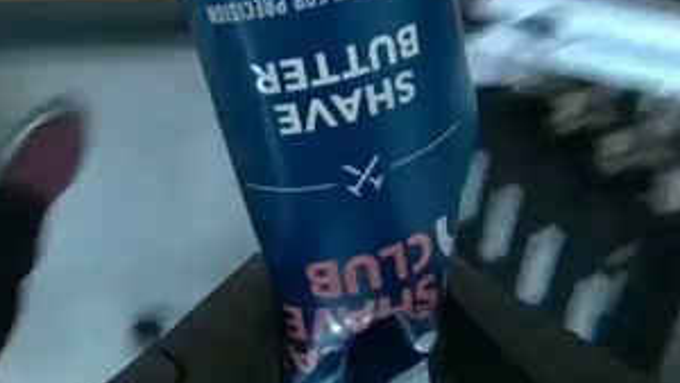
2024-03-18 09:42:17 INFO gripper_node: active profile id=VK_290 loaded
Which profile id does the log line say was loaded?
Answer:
The loaded profile id is VK_290.
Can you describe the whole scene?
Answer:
A dark blue tube with white and coral lettering hangs upside down in the middle of the view, with dark gripper jaws near its lower end. Behind it is a blurred pale surface on the left, with a dark item that has a reddish rounded end. On the right is a dark area with blurry pale shapes.
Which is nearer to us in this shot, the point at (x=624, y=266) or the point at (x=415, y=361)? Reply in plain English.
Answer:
Between the point at (x=624, y=266) and the point at (x=415, y=361), the one closer to the camera is the point at (x=415, y=361).
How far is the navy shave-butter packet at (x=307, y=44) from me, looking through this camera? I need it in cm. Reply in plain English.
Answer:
The navy shave-butter packet at (x=307, y=44) has a depth from the camera of 7.6 cm.
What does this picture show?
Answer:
A navy blue tube labelled shave butter is seen upside down between the dark jaws of a gripper, with a blurry background behind it.
